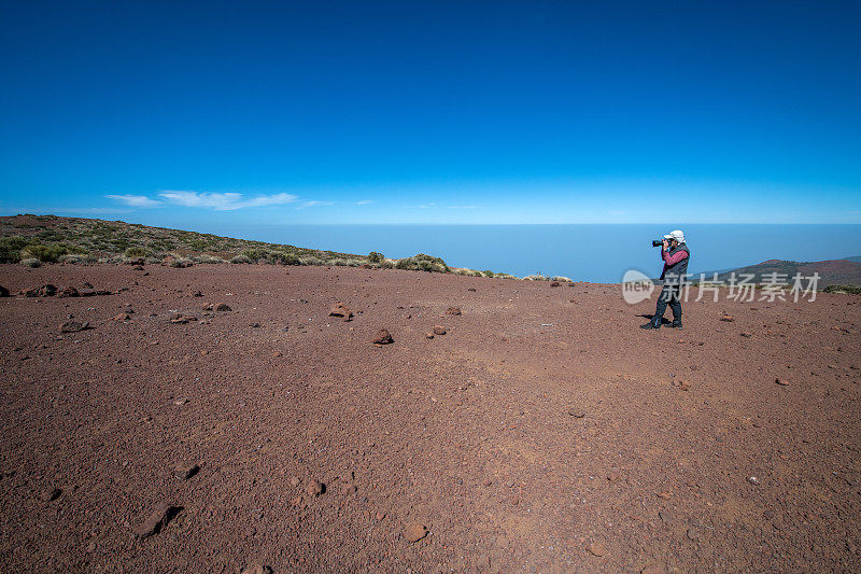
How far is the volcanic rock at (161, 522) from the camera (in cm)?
250.4
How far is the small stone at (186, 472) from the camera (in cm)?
294.4
